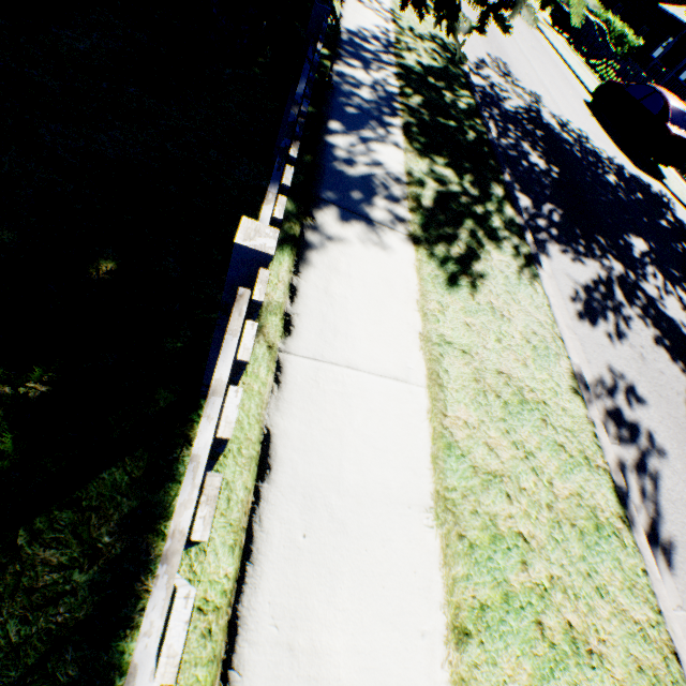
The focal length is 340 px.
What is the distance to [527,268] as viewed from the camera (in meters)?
4.40

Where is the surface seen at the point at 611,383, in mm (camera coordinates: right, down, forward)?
(3195, 478, 4082)

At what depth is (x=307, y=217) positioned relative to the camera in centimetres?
311

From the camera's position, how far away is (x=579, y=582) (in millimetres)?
2373

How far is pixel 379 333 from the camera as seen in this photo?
2766mm

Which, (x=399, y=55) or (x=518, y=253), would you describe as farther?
(x=399, y=55)

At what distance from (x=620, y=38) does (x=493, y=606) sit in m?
61.5

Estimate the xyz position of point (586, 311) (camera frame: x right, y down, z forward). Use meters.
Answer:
(3.38, -0.44, 4.75)

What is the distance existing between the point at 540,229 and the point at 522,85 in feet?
27.2

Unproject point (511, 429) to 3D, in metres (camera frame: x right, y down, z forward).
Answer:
(1.40, 0.71, 2.84)

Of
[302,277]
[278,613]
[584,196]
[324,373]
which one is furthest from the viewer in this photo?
[584,196]

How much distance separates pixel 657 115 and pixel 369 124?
13.7 meters

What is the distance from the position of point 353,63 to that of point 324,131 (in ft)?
7.98

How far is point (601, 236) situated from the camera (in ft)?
21.6

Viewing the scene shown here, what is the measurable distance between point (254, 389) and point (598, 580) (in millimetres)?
2777

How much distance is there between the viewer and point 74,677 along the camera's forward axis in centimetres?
133

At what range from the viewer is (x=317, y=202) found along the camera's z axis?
10.8 ft

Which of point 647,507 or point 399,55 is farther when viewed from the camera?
point 399,55

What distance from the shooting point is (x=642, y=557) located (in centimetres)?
273

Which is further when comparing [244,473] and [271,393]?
[271,393]

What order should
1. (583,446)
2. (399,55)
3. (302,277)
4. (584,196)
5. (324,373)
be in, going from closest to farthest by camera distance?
(324,373)
(302,277)
(583,446)
(399,55)
(584,196)

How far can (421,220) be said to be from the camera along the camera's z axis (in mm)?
3902

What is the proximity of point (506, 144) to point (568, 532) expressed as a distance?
285 inches
